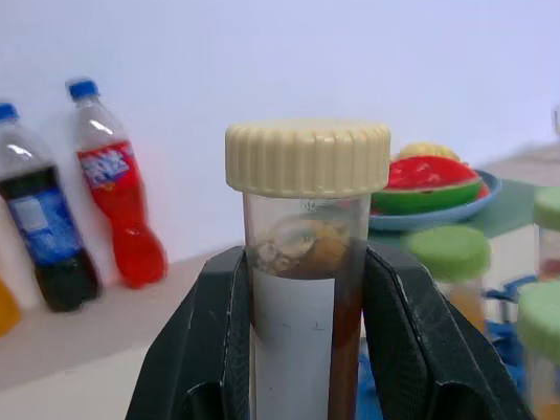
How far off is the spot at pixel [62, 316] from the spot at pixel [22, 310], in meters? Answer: 0.077
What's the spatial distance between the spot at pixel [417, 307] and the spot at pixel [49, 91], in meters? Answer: 0.508
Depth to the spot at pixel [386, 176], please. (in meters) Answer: 0.082
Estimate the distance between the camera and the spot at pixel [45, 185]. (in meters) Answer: 0.444
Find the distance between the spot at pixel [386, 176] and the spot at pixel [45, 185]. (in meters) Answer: 0.458
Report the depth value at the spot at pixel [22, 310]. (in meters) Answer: 0.497
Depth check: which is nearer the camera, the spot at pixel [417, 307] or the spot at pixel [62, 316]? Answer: spot at pixel [417, 307]
